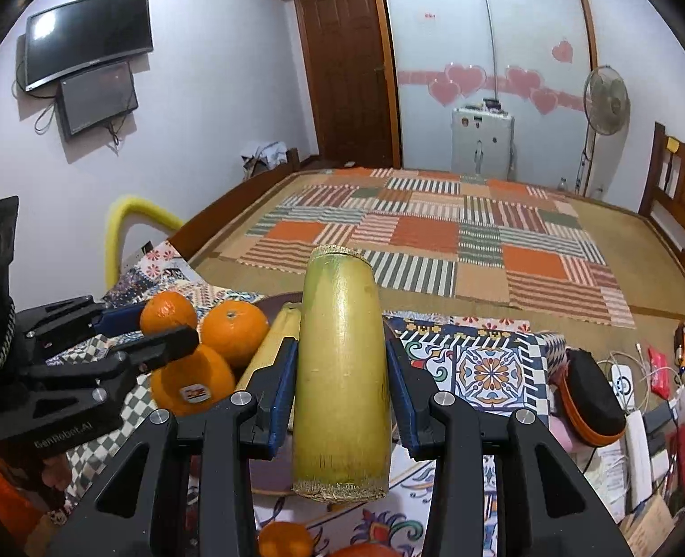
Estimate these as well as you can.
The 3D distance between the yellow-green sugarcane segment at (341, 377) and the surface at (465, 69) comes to 206 cm.
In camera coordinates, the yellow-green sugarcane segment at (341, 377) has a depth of 9 cm.
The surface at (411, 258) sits 66 cm from the camera.
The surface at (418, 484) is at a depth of 15 cm.
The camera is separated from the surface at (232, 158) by 168 cm.
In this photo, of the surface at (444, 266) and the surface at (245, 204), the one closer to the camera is the surface at (444, 266).
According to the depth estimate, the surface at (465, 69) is 132 cm from the camera.
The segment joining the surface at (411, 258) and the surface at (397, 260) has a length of 4 cm.
